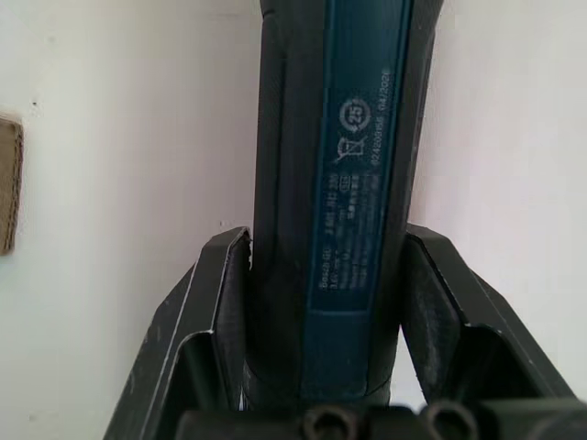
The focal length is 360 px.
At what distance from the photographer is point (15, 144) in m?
0.103

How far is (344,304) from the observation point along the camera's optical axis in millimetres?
71

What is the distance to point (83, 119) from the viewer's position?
101mm

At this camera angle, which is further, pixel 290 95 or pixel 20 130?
pixel 20 130

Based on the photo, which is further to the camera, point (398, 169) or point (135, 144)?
point (135, 144)

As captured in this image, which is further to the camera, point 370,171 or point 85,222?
point 85,222

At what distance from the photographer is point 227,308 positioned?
0.216 ft

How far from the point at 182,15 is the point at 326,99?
0.182ft

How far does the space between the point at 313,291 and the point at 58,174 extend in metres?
0.086

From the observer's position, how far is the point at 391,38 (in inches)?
2.41

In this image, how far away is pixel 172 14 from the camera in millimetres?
92

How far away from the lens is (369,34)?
60mm

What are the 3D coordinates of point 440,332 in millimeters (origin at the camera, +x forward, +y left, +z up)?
(65, -26, -20)

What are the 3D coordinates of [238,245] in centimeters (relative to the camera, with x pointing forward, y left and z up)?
(8.0, 1.3, -0.6)

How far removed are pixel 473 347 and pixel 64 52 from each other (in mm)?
123

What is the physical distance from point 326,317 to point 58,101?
96 mm

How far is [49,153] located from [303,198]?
0.084 meters

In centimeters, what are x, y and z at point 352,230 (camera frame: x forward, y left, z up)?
(6.7, -1.1, -0.2)

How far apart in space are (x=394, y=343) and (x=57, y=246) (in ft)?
0.335

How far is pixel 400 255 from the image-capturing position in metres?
0.075

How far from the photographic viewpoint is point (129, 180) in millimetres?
103
